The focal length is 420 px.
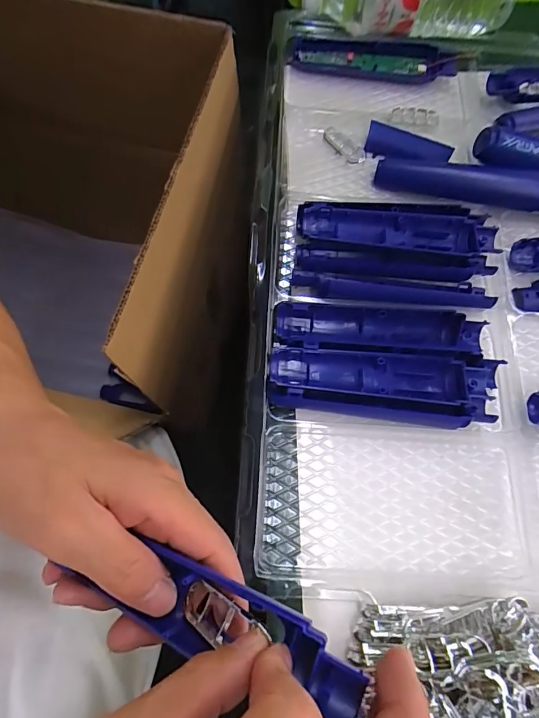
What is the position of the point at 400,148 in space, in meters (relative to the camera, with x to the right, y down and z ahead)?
(0.125, -0.200, 0.397)

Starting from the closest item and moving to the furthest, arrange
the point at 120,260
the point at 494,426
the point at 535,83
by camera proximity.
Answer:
the point at 494,426, the point at 535,83, the point at 120,260

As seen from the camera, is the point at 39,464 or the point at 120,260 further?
the point at 120,260

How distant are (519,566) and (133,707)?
27.1 centimetres

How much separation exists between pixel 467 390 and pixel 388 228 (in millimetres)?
151

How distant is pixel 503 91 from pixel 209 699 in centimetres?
52.8

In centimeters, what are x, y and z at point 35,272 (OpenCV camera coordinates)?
(-46.5, -17.2, 83.2)

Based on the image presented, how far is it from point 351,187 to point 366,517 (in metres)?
0.297

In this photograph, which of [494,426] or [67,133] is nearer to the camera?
[494,426]

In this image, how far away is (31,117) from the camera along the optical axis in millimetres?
598

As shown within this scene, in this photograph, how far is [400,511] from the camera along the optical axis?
313mm

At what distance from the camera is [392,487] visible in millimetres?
318

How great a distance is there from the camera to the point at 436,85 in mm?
422

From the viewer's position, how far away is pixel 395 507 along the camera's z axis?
31.3 centimetres

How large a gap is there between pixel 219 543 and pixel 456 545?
19.6cm

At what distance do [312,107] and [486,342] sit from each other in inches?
11.27

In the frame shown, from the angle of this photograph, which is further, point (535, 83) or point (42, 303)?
point (42, 303)

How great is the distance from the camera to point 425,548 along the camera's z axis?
1.003 feet

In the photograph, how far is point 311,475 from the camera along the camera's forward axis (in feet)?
1.049

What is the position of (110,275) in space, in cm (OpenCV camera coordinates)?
(-28.5, -15.0, 75.0)

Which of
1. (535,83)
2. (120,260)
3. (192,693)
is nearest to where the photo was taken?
(192,693)

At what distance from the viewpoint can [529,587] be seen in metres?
0.290

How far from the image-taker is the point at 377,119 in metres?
0.415
